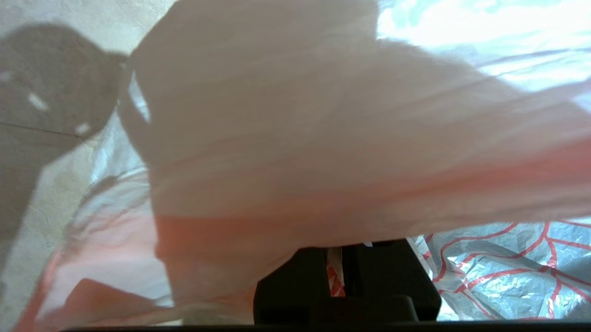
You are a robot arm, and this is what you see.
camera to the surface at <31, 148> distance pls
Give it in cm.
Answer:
~36.3 centimeters.
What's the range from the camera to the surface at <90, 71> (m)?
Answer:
~0.339 meters.
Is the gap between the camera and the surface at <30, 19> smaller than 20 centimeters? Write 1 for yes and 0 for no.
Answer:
0
